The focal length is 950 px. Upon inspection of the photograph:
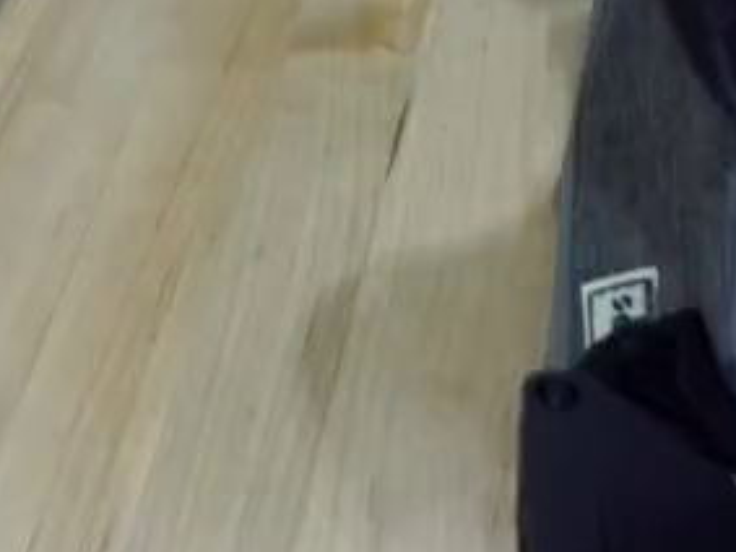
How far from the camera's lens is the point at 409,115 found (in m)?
0.310

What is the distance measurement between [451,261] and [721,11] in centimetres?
13.9

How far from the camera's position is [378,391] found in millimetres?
267

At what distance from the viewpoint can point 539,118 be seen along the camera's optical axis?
0.299 metres

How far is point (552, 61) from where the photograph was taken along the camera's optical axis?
0.309 metres

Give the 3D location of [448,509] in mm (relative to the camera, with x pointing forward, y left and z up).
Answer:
(247, -21, -61)

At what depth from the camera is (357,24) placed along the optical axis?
1.091ft

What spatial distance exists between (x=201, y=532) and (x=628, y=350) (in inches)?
5.59

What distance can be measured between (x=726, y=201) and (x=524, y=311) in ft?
0.356

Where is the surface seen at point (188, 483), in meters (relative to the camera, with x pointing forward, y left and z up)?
(0.267, 0.047, -0.056)

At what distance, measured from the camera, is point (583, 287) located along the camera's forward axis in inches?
7.86

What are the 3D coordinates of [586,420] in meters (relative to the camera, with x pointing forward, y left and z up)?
(0.144, -0.034, -0.022)

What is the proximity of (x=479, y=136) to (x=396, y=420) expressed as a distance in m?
0.096

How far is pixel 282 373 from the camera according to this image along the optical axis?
0.905ft

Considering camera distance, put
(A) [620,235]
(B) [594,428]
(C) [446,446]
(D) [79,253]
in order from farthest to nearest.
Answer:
1. (D) [79,253]
2. (C) [446,446]
3. (A) [620,235]
4. (B) [594,428]

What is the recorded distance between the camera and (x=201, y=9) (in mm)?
351

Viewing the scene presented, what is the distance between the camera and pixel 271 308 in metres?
0.287

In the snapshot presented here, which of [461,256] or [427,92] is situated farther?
[427,92]

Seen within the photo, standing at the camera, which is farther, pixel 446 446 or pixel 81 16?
pixel 81 16

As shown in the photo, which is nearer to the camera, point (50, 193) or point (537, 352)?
point (537, 352)

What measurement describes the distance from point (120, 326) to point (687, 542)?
207 mm

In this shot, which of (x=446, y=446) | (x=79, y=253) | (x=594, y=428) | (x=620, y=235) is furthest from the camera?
(x=79, y=253)
